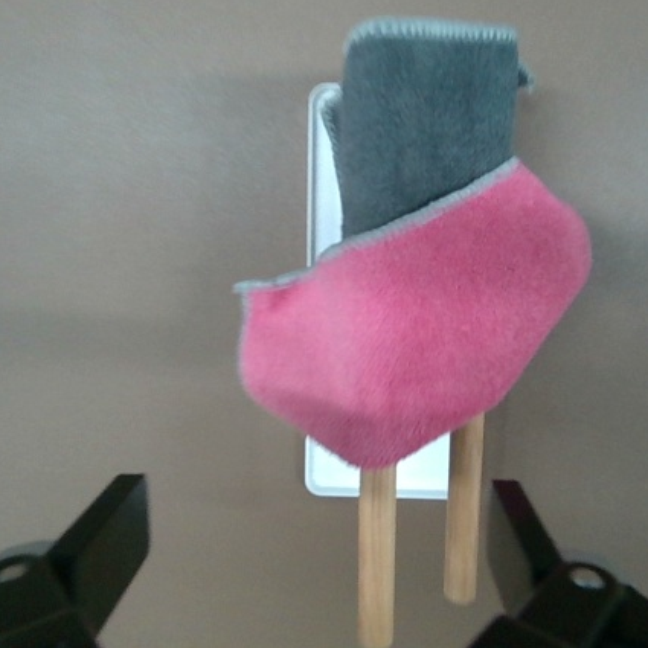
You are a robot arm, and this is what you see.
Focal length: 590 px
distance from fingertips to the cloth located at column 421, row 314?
3.3 inches
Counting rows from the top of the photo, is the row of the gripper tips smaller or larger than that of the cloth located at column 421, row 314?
larger
